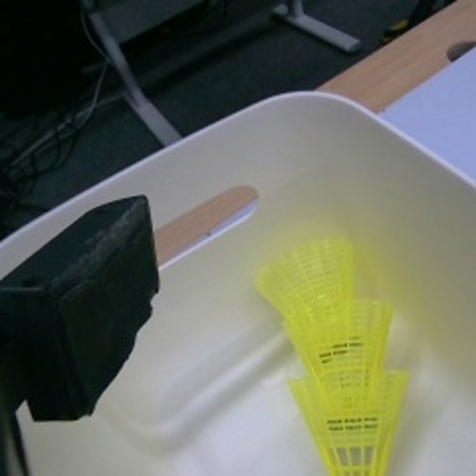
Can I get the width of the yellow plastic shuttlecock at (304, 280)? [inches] 1.4 in
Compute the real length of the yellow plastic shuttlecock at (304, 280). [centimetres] 5.7 cm
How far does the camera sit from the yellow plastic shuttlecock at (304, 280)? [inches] 9.8 in
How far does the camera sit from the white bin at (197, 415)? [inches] 10.1 in
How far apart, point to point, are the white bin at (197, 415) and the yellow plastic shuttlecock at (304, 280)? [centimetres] 10.4 cm
